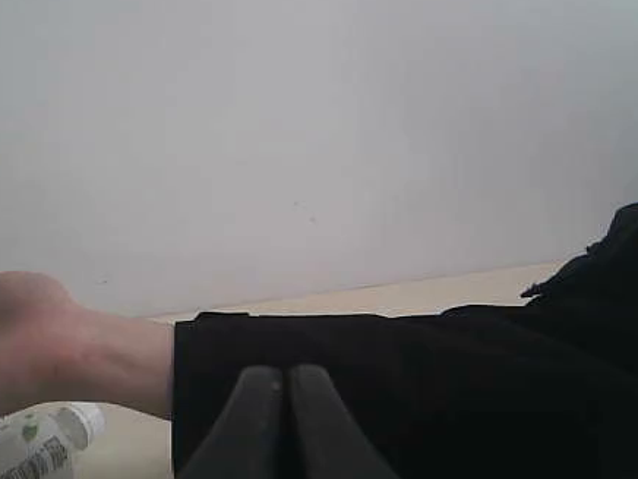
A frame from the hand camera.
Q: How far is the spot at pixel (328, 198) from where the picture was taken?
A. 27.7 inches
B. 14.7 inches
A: A
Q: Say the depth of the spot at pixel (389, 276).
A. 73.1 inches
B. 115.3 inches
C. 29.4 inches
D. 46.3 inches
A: C
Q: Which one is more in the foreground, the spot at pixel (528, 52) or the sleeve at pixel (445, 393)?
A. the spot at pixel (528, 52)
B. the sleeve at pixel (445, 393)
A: B
